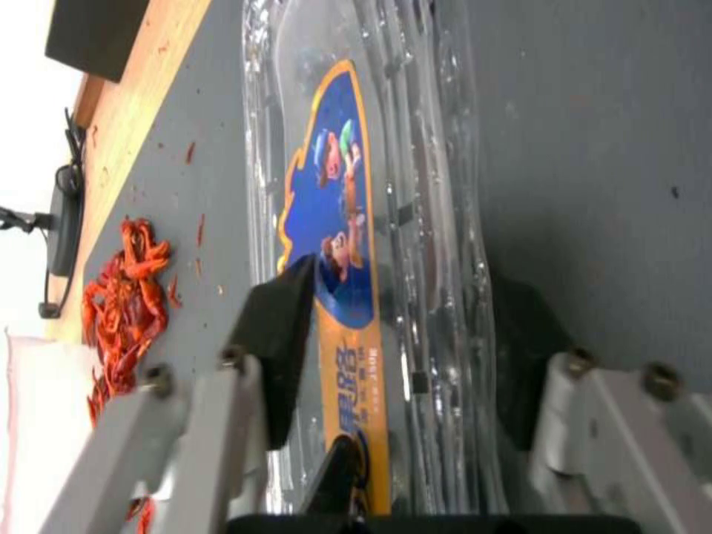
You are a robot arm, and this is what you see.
is the point at 446,98 further away than 30 cm from cam
Yes or no? No
Give the 3D distance separating the point at 618,218 and the point at 694,90. I need it in cm. That's roughly 2.9 cm.
How far away from the viewer does the point at 228,210 sit in cm? Around 25.8 cm.
Judging from the image, how far is the point at 50,455 from the point at 158,108 in cm? 27.0 cm or so.
Give me the depth of the point at 208,428. I need it in cm. About 6.8 cm.
Which one is more in the foreground, the point at 618,218 or the point at 158,108? The point at 618,218 is the nearer one.
The point at 694,90 is how far from the camera in cm? Maybe 9.6 cm.
